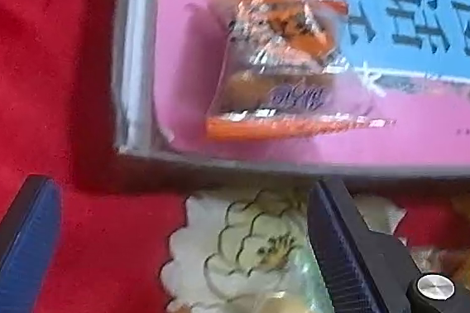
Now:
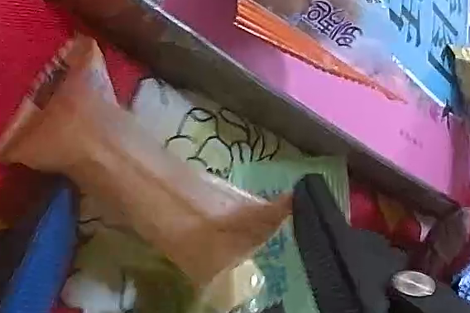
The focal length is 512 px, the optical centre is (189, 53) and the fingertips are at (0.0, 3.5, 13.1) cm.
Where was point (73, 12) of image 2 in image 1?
[117, 177]
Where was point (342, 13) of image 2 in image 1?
[303, 86]
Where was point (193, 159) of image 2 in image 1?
[248, 238]
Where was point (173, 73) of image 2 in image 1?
[208, 184]
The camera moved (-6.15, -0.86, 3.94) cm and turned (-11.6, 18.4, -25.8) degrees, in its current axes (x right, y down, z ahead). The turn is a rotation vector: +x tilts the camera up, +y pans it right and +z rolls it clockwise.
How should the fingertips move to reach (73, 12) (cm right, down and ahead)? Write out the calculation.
Match in image 1: (117, 177)
Lens distortion: small
Corrected for the turn = (117, 177) rotated by (11.6, -18.4, 25.8) degrees = (-86, -5)
Shift in x = -86 - 73 = -159 px
Pixels from centre = -86 - 189 = -275 px
Depth = (focal length × move right - pixels from centre × move ahead) / shift = (512 × (-6.15) - (-275) × 3.94) / (-159) = (-3148.8 - (-1083.5)) / (-159) = -2065.3 / (-159) = 13.0 cm
Right of the camera = (x - centre x) × depth / focal length = (73 - 189) × 13.0 / 512 = -2.9 cm
Down from the camera = (y - centre y) × depth / focal length = (12 - 53) × 13.0 / 512 = -1.0 cm
Offset = (right, down, depth) - fingertips = (-2.9, -1.0, 13.0) - (0.0, 3.5, 13.1) = (-2.9, -4.5, -0.1) cm
Is that point where the fingertips would close? no
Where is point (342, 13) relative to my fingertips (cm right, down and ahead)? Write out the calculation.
Match in image 1: (303, 86)
Lens distortion: small
Corrected for the turn = (303, 86) rotated by (11.6, -18.4, 25.8) degrees = (139, -6)
Shift in x = 139 - 342 = -203 px
Pixels from centre = 139 - 189 = -50 px
Depth = (focal length × move right - pixels from centre × move ahead) / shift = (512 × (-6.15) - (-50) × 3.94) / (-203) = (-3148.8 - (-197)) / (-203) = -2951.8 / (-203) = 14.5 cm
Right of the camera ≈ 4.5 cm
Down from the camera ≈ -1.2 cm
Offset = (right, down, depth) - fingertips = (4.5, -1.2, 14.5) - (0.0, 3.5, 13.1) = (4.5, -4.7, 1.4) cm
Is that point where the fingertips would close? no
